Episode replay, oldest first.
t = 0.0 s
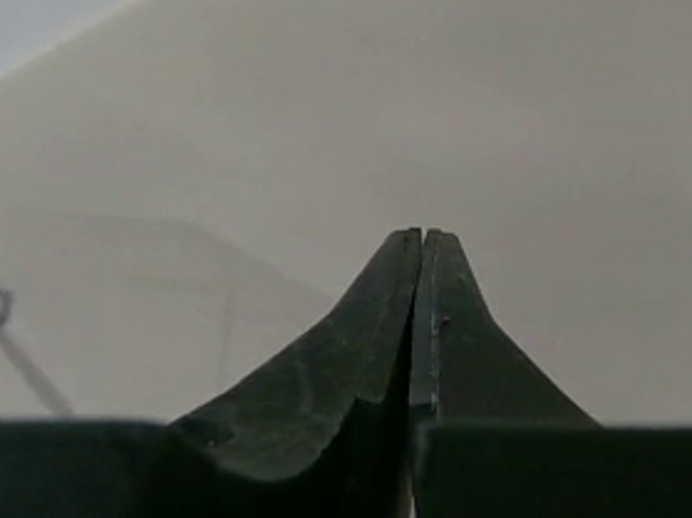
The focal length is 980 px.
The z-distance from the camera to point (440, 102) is 474 millimeters.
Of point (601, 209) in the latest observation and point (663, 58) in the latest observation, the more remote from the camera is point (601, 209) in the latest observation.
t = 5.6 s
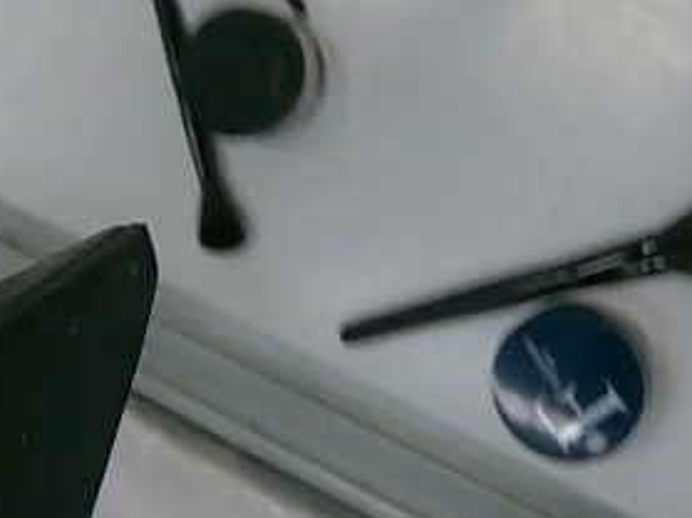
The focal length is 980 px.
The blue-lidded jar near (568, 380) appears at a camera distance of 394 millimeters.
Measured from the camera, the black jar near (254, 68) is 438 millimeters away.
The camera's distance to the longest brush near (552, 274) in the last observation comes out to 409 millimeters.
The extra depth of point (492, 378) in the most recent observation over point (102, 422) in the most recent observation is 269 millimeters.
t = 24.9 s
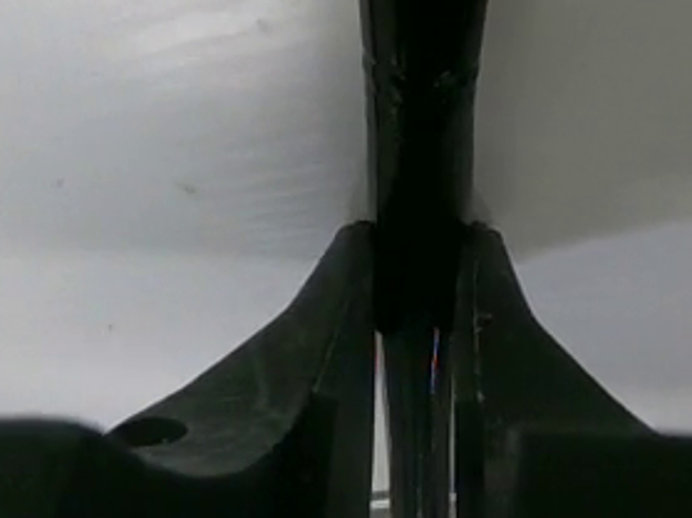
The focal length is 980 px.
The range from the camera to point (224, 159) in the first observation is 526 millimeters.
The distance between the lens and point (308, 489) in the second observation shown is 494 millimeters.
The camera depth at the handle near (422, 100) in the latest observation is 119 millimeters.
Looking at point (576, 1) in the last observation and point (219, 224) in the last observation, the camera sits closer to point (576, 1) in the last observation.
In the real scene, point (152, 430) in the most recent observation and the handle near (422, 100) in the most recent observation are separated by 56 millimeters, point to point.
